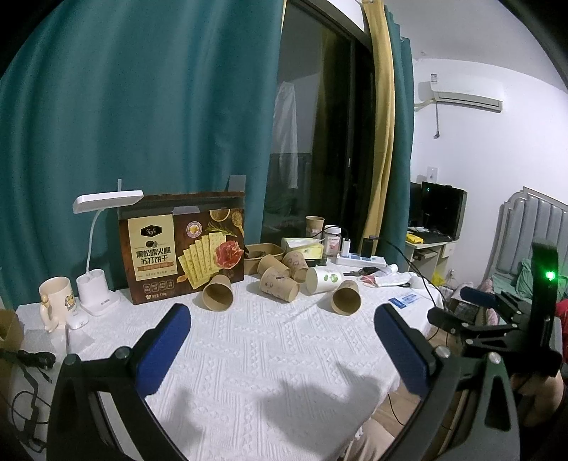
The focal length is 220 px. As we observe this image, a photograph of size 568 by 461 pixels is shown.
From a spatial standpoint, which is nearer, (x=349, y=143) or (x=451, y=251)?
(x=349, y=143)

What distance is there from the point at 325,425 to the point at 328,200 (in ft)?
4.264

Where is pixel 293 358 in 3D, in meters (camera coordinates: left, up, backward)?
(-0.023, -0.212, -0.357)

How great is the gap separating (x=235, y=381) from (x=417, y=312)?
1.586 ft

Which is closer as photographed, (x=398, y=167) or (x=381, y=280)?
(x=381, y=280)

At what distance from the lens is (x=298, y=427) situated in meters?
0.218

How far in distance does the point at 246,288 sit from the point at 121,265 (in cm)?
38.1

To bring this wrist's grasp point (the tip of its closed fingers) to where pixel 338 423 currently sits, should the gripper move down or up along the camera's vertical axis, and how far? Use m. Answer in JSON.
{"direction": "down", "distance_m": 0.224}

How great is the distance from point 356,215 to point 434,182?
3.744ft

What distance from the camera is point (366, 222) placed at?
44.73 inches

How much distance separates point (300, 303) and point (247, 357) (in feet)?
0.738

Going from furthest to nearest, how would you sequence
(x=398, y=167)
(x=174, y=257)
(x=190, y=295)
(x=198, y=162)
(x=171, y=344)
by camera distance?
(x=398, y=167) > (x=198, y=162) > (x=190, y=295) > (x=174, y=257) > (x=171, y=344)

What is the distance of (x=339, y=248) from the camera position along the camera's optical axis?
83.6cm

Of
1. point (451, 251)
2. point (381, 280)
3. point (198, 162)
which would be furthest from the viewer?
point (451, 251)

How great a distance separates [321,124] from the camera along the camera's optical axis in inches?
52.01

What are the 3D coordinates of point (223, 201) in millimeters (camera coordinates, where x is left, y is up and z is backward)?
(146, 103, -535)

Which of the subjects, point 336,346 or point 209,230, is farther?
point 209,230

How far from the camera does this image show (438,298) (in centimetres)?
56.9

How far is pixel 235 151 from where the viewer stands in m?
0.607

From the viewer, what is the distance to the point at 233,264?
599mm

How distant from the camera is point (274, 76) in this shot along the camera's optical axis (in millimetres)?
520

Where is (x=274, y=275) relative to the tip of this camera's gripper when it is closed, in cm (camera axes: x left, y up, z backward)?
(1.4, -4.8, -41.5)

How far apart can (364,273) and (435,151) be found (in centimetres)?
189.1

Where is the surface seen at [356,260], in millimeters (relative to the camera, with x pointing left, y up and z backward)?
(-275, -66, -759)

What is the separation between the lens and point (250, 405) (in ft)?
0.825

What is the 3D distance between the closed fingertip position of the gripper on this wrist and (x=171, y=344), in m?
0.069

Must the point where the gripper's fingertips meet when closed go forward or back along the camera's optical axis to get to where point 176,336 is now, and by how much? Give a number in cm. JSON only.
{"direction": "back", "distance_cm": 3.8}
